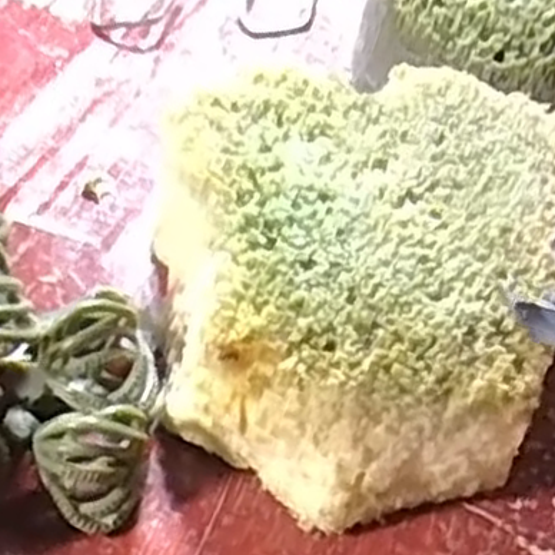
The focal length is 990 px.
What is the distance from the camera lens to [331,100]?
0.250 meters

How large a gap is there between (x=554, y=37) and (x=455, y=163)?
0.208ft

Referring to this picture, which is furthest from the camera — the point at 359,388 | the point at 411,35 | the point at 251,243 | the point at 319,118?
the point at 411,35

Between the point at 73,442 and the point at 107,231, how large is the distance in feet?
0.282

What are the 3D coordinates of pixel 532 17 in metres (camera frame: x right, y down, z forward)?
(0.072, -0.073, 0.272)

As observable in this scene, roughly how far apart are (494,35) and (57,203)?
0.431ft

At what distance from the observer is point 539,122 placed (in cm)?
24.5

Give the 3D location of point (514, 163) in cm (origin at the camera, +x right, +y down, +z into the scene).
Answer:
(5.7, -2.7, 23.2)

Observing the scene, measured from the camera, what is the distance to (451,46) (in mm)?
278

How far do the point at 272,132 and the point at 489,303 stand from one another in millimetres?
73

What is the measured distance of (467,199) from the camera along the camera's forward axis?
0.225 m

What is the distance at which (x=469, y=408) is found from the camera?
194 millimetres

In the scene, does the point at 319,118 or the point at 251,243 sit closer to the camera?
the point at 251,243

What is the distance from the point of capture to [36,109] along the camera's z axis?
31.3 cm

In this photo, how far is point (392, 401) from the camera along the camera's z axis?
0.193 m

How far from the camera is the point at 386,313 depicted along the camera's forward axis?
200 millimetres

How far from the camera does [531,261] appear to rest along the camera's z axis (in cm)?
21.1

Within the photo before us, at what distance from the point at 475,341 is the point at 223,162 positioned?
7.3 cm

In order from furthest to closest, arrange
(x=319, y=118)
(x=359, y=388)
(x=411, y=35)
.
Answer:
(x=411, y=35), (x=319, y=118), (x=359, y=388)

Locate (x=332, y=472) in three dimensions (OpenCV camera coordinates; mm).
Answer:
(12, 40, 203)

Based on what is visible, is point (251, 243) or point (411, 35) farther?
point (411, 35)

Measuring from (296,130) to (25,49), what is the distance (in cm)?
13.0

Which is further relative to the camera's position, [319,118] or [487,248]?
[319,118]
